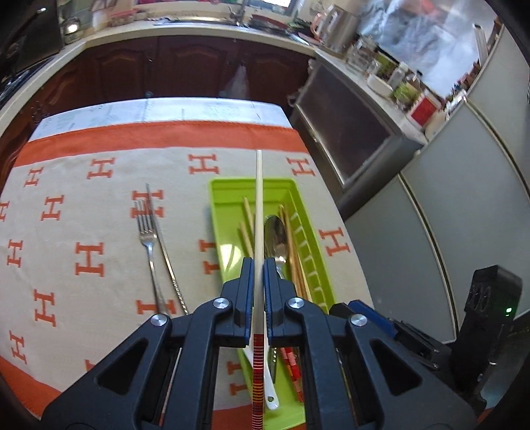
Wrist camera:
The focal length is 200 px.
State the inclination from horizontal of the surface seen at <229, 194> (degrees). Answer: 81
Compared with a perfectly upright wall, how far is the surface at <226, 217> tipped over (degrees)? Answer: 89
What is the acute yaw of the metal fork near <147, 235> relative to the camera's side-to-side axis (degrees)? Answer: 65
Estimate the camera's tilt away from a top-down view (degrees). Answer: 35
